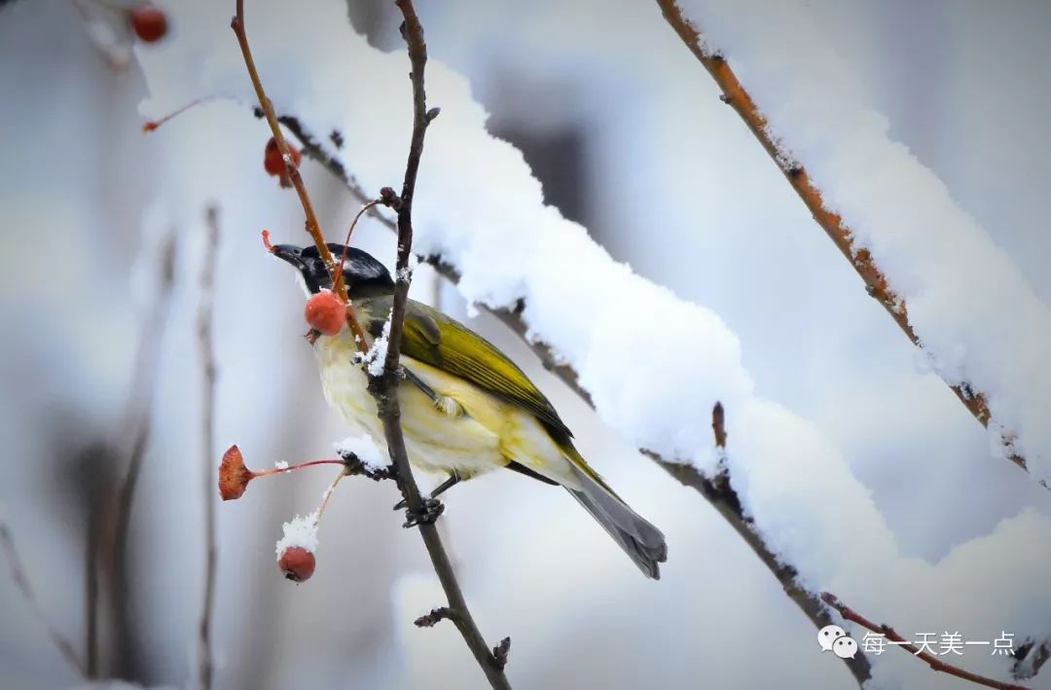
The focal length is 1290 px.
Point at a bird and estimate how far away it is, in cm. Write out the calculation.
Pixel: (459, 401)
Edge pixels: (271, 249), (665, 559)
Apparent size = √((665 - 271)² + (559 - 249)²) = 501 px
Physical size ≈ 14.5 cm
Distance = focal length × physical size / apparent size = 1290 × 14.5 / 501 = 37.3 cm
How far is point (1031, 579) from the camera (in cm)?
36.5
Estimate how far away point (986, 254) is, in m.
0.37
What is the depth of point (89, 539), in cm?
40.5
